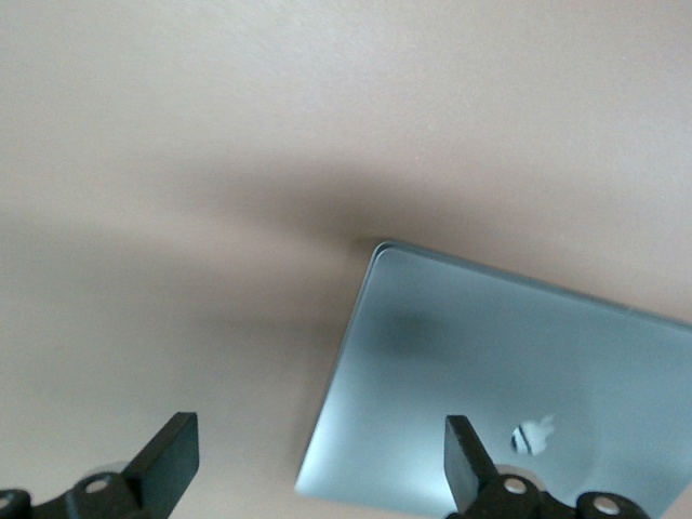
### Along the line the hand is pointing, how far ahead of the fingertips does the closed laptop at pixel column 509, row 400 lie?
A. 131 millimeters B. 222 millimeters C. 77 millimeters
A. 131 millimeters

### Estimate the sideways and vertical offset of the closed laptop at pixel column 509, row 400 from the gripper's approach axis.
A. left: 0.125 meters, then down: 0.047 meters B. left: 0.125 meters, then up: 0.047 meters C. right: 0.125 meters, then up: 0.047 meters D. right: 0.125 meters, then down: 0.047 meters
D. right: 0.125 meters, then down: 0.047 meters

